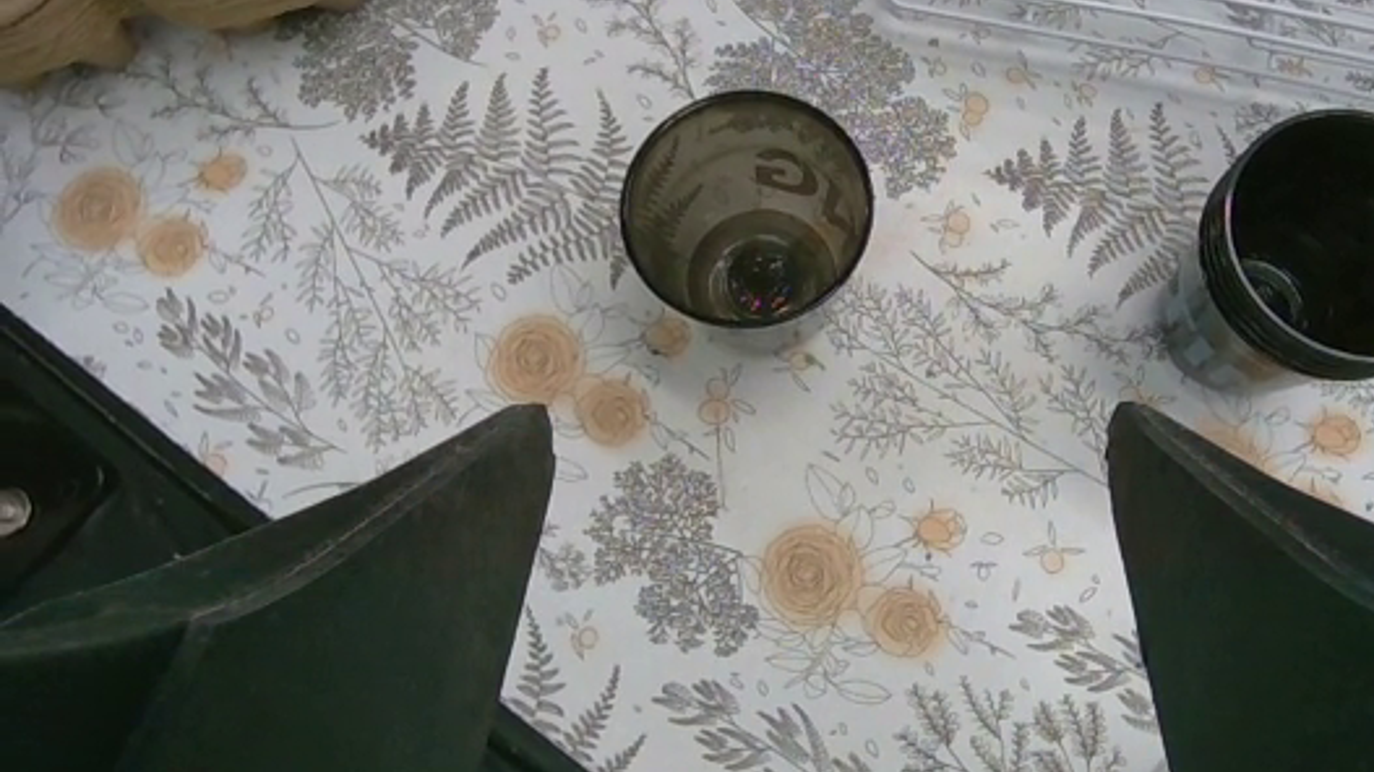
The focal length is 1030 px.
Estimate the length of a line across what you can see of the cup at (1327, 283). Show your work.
Actual size ≈ 9.0 cm
Opposite edges: (1312, 114), (1337, 379)
Size in the image = √((1337 − 1312)² + (379 − 114)²) = 266 px
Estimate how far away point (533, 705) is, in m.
0.397
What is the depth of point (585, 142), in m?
0.468
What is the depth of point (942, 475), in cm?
42.4
